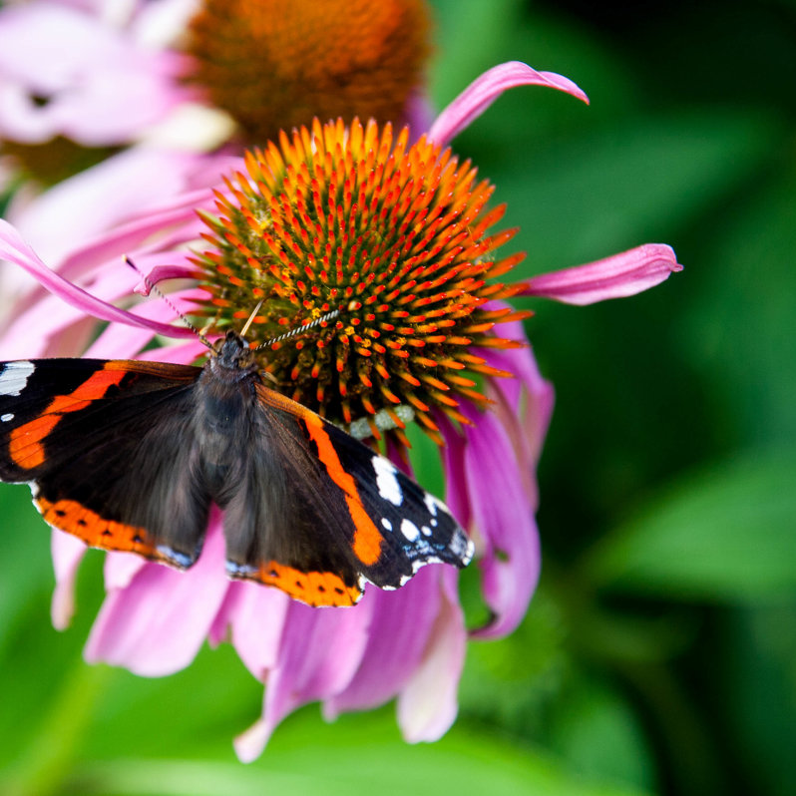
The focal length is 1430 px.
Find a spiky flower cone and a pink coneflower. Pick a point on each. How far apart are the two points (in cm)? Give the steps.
Spiky flower cone: at (364, 270), depth ~ 13.9 cm
Pink coneflower: at (349, 375), depth ~ 13.9 cm
Offset across the image ~ 1.0 cm
Depth offset = 13.9 - 13.9 = 0.0 cm
Distance = sqrt(offset across the image**2 + depth offset**2) = sqrt(1.0**2 + 0.0**2) = 1.0 cm
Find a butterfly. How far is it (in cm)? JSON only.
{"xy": [191, 465], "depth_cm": 13.7}
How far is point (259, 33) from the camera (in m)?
0.17
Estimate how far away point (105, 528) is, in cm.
13.0
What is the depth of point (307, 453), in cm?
13.1
